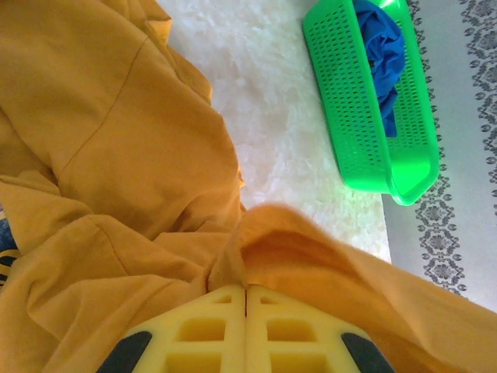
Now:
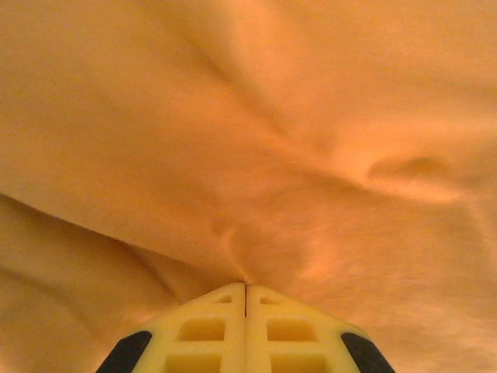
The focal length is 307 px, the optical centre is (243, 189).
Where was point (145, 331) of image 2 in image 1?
on the gripper
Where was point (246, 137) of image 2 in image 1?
[226, 219]
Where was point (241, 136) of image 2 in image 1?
[224, 219]
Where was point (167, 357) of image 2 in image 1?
on the gripper
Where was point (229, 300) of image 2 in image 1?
on the gripper
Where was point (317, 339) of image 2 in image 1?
on the gripper
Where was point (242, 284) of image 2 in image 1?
moved
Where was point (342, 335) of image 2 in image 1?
on the gripper
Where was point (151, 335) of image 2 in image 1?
on the gripper
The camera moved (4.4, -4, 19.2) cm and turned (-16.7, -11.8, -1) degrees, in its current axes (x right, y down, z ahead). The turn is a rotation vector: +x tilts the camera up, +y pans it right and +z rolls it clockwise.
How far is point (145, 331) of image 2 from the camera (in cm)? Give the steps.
In image 1: it moves with the camera, so can't triangulate
Depth ≈ 6.5 cm
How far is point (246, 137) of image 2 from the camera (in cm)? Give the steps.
In image 1: (226, 219)
Lens distortion: small
With the camera's turn undone = (226, 219) rotated by (16.7, 11.8, 1) degrees = (291, 128)
Disparity in x = 291 - 246 = 45 px
Pixels from centre = 291 - 243 = 48 px
Depth = (focal length × move right - pixels from centre × move ahead) / disparity = (307 × 4.4 - 48 × 19.2) / 45 = (1350.8 - 921.6) / 45 = 429.2 / 45 = 9.5 cm
